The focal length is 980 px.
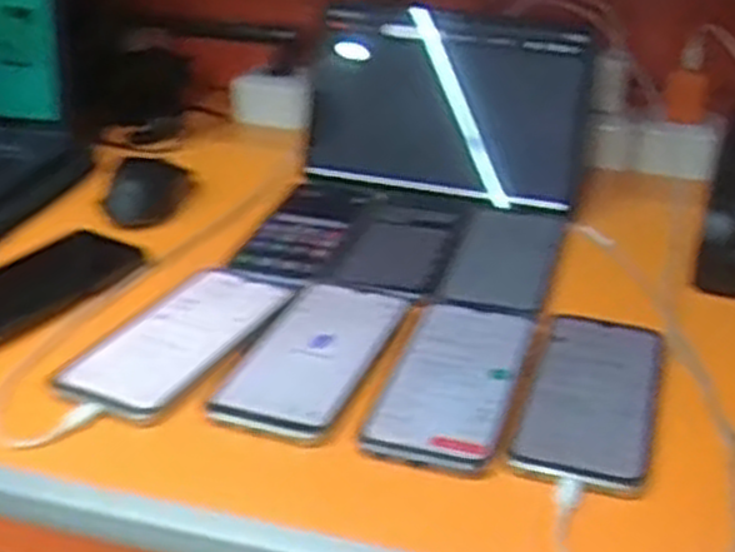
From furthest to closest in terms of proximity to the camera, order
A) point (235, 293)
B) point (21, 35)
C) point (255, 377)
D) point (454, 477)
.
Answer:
point (21, 35)
point (235, 293)
point (255, 377)
point (454, 477)

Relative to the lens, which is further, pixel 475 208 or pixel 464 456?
pixel 475 208

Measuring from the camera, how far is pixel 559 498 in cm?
52.2

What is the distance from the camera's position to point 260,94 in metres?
1.038

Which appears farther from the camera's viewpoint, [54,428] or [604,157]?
[604,157]

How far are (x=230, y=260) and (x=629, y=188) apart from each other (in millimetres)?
404

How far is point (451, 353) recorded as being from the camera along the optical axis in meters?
0.632

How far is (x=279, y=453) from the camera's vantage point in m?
0.563

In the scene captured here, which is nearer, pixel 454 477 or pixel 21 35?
pixel 454 477

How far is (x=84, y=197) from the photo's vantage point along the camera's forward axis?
818 mm

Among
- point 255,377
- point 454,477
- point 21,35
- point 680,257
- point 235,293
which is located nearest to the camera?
point 454,477

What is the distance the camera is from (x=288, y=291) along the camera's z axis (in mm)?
719

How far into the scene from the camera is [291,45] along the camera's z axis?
1.156 m

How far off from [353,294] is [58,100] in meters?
0.380

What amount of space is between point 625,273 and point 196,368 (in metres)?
0.333

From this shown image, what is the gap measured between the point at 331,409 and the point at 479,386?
0.092 meters

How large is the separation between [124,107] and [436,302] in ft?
1.704

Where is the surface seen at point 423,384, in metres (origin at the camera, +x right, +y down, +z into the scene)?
(0.034, 0.067, 0.599)

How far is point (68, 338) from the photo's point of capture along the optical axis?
64.7 cm

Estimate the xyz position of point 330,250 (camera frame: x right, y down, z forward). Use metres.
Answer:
(-0.029, -0.020, 0.768)

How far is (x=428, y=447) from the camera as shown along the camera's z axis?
1.799 feet

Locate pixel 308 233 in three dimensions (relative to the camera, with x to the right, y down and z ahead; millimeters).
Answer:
(-48, -35, 799)

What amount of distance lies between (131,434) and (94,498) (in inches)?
2.40
